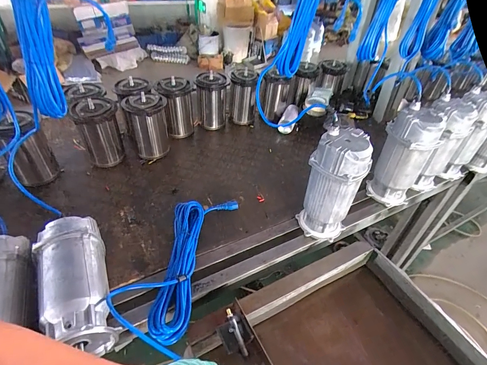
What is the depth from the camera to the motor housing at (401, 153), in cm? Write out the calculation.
Opposite edges: (430, 108), (372, 198)
True size parallel to the image plane ≈ 33.1 cm
Apparent size = √((430 − 372)² + (198 − 108)²) = 107 px
Focal length ≈ 290 px
Distance = focal length × true size ÷ apparent size = 290 × 33.1 ÷ 107 = 89.7 cm
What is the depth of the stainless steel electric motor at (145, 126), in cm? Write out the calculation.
Opposite edges: (140, 92), (163, 157)
True size parallel to the image plane ≈ 24.3 cm
Apparent size = √((163 − 140)² + (157 − 92)²) = 69 px
Distance = focal length × true size ÷ apparent size = 290 × 24.3 ÷ 69 = 102.1 cm
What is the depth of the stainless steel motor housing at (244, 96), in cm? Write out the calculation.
Opposite edges: (245, 66), (239, 125)
True size parallel to the image plane ≈ 25.2 cm
Apparent size = √((245 − 239)² + (125 − 66)²) = 59 px
Distance = focal length × true size ÷ apparent size = 290 × 25.2 ÷ 59 = 123.9 cm
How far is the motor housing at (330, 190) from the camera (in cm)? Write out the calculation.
Opposite edges: (355, 127), (305, 236)
True size parallel to the image plane ≈ 31.5 cm
Apparent size = √((355 − 305)² + (236 − 127)²) = 120 px
Distance = focal length × true size ÷ apparent size = 290 × 31.5 ÷ 120 = 76.1 cm
